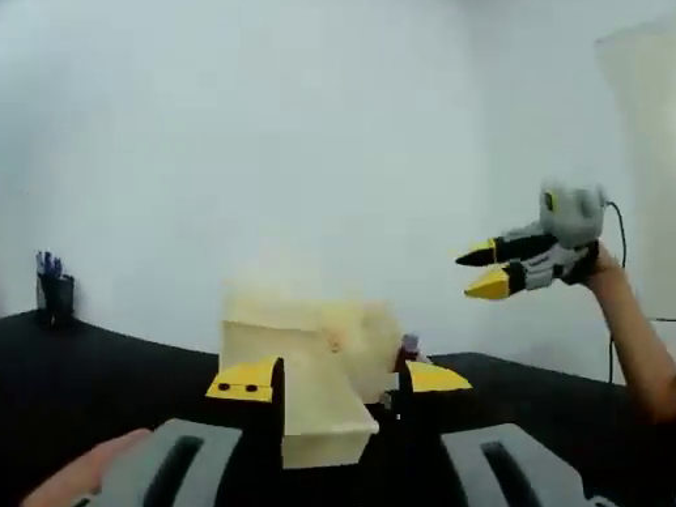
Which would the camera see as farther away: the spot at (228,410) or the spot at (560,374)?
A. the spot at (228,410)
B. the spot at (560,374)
B. the spot at (560,374)

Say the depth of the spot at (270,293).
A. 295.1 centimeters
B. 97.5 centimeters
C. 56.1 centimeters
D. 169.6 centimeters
C. 56.1 centimeters

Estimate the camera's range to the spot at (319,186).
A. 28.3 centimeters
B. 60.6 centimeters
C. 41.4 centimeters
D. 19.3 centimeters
B. 60.6 centimeters

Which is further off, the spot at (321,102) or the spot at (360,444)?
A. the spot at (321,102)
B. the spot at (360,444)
A. the spot at (321,102)

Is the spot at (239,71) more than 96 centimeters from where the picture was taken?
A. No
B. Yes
A. No

